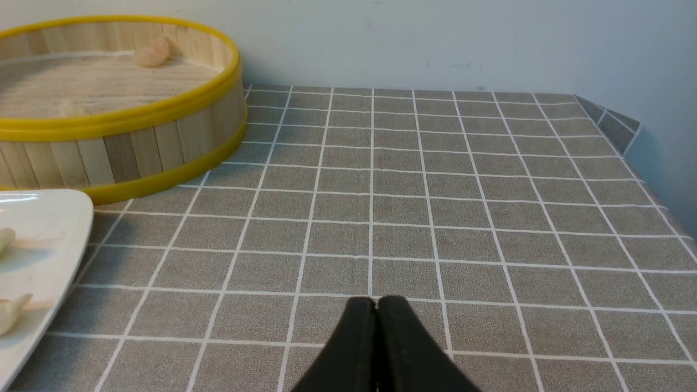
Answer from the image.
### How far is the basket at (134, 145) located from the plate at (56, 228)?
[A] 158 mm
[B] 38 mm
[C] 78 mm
C

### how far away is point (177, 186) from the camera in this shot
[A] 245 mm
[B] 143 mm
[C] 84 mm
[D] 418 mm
D

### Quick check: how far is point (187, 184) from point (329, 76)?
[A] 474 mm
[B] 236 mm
B

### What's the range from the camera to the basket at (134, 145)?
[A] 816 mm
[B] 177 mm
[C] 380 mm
C

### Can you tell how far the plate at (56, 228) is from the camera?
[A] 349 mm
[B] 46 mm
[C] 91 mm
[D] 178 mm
A

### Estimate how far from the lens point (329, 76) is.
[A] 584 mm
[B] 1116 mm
A

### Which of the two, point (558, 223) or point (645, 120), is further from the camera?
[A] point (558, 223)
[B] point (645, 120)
B

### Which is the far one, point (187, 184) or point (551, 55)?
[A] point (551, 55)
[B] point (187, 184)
A

